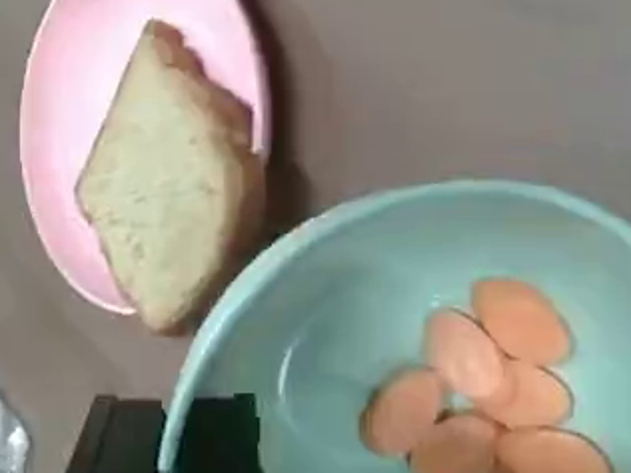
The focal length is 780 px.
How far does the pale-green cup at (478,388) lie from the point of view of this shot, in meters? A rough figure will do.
Somewhere near 0.18 meters.
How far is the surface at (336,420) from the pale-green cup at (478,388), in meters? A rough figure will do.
They're about 0.03 meters apart.
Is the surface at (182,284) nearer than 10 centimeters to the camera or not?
nope
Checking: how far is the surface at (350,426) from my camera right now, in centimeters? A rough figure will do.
It's 18 centimeters away.
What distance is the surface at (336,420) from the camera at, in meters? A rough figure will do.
The camera is 0.18 meters from the surface at (336,420).
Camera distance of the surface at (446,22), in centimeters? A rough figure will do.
Somewhere near 31 centimeters.
